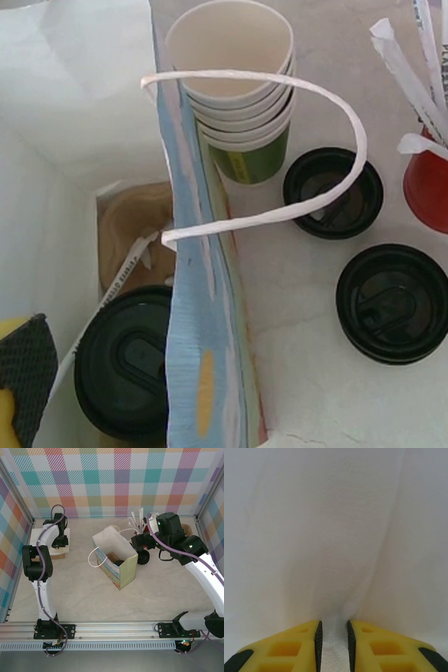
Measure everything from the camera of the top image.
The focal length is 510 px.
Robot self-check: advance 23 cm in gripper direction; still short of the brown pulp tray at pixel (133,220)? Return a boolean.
True
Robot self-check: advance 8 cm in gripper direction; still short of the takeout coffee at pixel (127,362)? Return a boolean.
True
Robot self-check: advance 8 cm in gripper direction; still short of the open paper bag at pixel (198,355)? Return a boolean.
False
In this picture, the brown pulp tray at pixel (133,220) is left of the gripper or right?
The brown pulp tray at pixel (133,220)? left.
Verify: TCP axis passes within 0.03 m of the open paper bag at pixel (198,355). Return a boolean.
False
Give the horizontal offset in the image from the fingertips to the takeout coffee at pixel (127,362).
4.0 in to the left to line up with the takeout coffee at pixel (127,362).
